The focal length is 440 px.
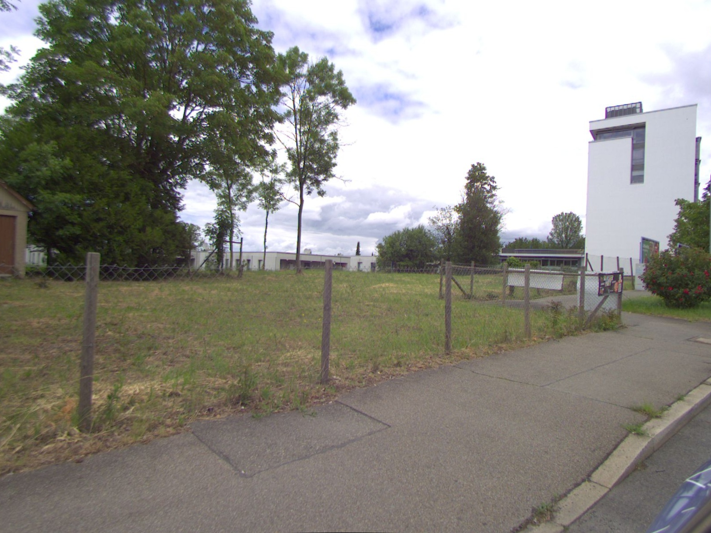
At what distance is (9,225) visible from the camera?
15.0 m

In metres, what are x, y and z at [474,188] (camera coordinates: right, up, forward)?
(16.68, 10.48, 62.23)

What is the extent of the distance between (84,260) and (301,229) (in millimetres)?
14306

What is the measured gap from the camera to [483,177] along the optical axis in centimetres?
6002

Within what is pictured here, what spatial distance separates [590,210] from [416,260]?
36851mm

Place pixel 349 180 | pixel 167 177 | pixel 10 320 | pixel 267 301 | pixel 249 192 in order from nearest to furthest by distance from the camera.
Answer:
pixel 10 320
pixel 267 301
pixel 167 177
pixel 349 180
pixel 249 192

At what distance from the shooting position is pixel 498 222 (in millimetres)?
54251

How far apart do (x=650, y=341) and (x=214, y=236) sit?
776 inches

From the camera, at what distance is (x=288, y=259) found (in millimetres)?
58357

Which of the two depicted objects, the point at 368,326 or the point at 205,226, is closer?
the point at 368,326

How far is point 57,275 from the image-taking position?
16349 mm

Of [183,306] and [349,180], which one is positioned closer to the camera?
[183,306]

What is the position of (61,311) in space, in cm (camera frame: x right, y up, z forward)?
(-557, -83, 827)

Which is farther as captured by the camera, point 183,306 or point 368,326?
point 183,306

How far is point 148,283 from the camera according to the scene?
16438 millimetres

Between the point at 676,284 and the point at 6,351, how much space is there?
1664cm

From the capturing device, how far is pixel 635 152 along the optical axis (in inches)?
2685

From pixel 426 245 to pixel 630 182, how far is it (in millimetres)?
38353

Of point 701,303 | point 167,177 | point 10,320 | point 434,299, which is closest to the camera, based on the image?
point 10,320

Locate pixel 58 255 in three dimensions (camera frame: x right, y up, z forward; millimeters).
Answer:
(-10915, 405, 15961)

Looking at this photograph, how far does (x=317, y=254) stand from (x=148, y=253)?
135 ft

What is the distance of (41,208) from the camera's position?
48.6ft

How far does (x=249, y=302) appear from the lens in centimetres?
1166
